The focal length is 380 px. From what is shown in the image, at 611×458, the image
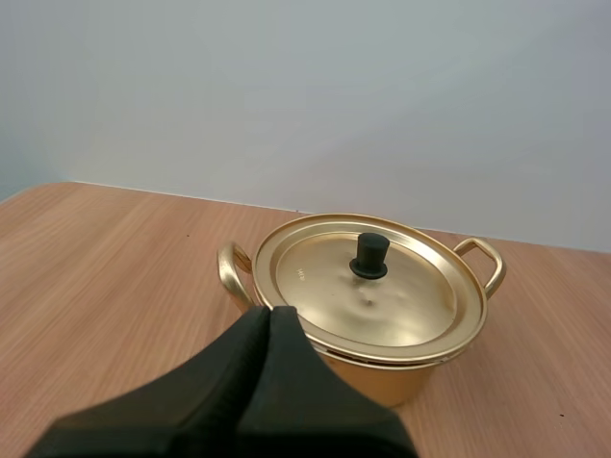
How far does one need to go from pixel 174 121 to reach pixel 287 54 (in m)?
0.16

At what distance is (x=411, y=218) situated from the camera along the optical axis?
494 millimetres

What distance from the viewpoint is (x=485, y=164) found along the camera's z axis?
45.1cm

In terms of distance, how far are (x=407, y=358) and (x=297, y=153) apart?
12.19 inches

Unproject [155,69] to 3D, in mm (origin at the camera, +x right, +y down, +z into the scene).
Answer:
(-168, -179, 420)

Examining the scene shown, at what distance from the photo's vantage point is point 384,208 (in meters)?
0.49

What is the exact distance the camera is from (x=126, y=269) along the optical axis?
1.172 ft

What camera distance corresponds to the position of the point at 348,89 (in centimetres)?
41.8

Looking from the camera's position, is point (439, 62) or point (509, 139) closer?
point (439, 62)

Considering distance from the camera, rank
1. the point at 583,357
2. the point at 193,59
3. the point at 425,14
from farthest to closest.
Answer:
the point at 193,59 → the point at 425,14 → the point at 583,357

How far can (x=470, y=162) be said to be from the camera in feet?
1.48

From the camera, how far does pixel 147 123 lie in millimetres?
452

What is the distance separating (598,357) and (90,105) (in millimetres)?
590

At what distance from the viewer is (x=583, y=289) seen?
16.48 inches

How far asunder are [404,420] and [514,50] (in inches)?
14.99

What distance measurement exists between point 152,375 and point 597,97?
0.52m

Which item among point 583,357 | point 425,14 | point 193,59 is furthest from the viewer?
point 193,59

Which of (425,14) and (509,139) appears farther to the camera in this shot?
(509,139)

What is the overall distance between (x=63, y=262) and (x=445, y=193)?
0.43 metres

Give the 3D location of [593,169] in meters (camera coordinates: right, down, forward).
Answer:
(0.352, -0.072, 0.445)

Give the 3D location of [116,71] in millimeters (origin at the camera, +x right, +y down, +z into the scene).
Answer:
(-213, -178, 423)

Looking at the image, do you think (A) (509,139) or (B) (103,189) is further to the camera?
(B) (103,189)

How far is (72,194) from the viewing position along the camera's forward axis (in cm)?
46.8
